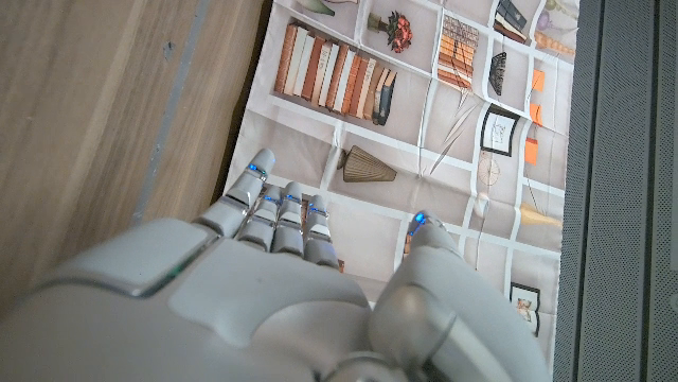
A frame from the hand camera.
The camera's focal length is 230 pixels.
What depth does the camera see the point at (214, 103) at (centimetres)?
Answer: Roughly 34.7 cm
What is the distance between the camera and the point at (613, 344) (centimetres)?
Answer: Roughly 95.2 cm
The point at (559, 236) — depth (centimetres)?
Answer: Roughly 62.8 cm
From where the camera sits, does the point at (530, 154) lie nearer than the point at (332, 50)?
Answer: No
